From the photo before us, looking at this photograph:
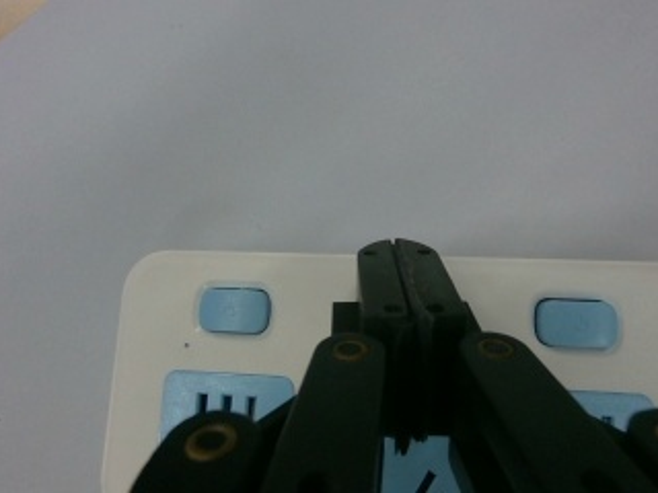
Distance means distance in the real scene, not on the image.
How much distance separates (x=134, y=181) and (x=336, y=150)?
7.2 centimetres

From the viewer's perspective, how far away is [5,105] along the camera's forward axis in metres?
0.175

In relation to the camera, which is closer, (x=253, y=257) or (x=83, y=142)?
(x=253, y=257)

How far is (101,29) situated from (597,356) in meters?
0.201

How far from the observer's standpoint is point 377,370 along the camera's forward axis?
6.3 centimetres

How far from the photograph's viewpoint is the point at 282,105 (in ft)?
0.523

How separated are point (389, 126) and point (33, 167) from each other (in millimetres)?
130

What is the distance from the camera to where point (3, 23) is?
0.198 meters

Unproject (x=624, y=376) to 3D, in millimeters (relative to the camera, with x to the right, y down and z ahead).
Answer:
(72, 32, 103)

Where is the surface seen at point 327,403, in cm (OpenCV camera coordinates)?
(0.0, 2.0, 5.7)

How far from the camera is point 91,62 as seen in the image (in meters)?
0.173

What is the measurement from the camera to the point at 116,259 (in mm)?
158

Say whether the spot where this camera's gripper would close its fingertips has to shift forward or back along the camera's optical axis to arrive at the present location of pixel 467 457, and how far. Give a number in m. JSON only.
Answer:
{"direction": "back", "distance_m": 0.046}

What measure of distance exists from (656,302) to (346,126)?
0.106 m

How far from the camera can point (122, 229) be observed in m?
0.159

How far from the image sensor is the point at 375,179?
15.0 centimetres

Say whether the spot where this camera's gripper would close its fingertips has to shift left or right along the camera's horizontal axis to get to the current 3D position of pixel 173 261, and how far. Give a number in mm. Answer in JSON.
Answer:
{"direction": "left", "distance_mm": 58}

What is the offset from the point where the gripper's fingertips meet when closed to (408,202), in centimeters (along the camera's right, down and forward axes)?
(0.9, -2.2, 3.4)

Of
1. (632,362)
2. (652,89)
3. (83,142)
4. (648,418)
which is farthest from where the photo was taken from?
(83,142)

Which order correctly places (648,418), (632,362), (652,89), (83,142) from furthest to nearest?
1. (83,142)
2. (652,89)
3. (632,362)
4. (648,418)

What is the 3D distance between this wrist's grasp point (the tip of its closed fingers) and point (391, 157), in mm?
54

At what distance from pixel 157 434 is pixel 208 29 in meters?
0.140

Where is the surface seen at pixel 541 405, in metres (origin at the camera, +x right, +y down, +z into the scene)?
(0.026, 0.020, 0.053)

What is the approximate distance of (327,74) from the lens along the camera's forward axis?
0.159 meters

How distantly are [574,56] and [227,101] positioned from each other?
4.83 inches

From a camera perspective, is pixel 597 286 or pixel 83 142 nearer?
pixel 597 286
